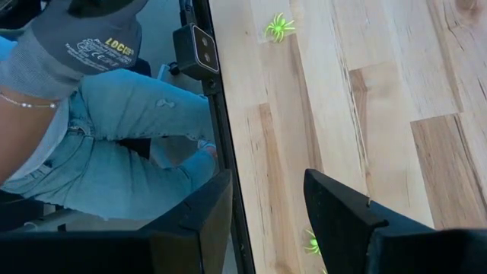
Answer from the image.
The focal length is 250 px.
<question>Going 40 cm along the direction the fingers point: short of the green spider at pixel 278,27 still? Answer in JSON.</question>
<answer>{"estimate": false}</answer>
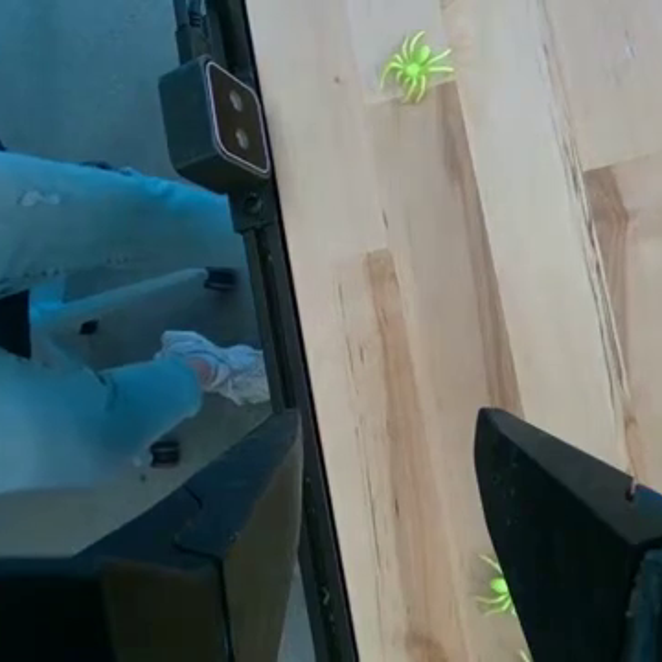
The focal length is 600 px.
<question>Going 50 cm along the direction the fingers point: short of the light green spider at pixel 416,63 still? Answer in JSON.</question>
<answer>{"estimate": false}</answer>
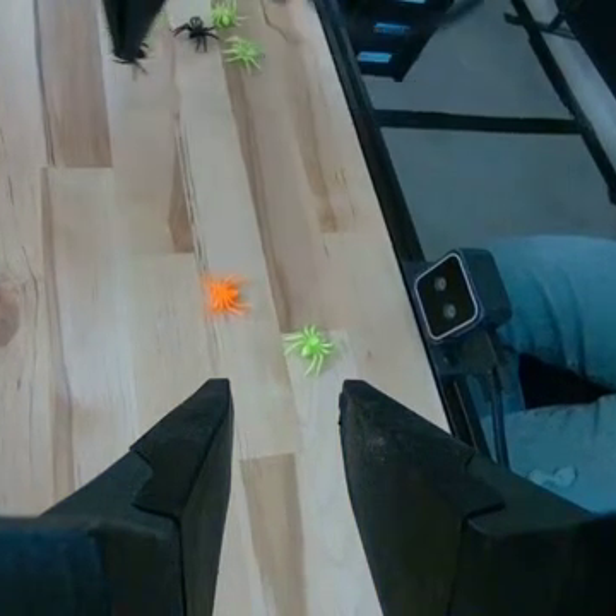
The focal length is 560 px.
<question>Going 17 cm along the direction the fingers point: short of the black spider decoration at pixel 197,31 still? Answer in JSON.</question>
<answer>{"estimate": true}</answer>
